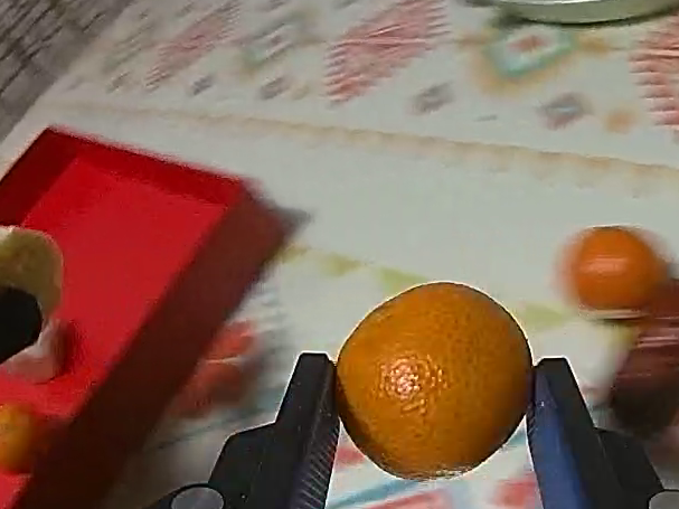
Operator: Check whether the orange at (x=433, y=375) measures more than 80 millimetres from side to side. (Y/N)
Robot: N
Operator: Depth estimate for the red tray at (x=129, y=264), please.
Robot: By my estimate, the red tray at (x=129, y=264) is 329 millimetres from the camera.
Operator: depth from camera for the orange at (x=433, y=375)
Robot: Relative to the camera, the orange at (x=433, y=375) sits at a depth of 105 millimetres.
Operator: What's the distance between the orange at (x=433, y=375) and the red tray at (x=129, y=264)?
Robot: The real-world distance between the orange at (x=433, y=375) and the red tray at (x=129, y=264) is approximately 272 millimetres.
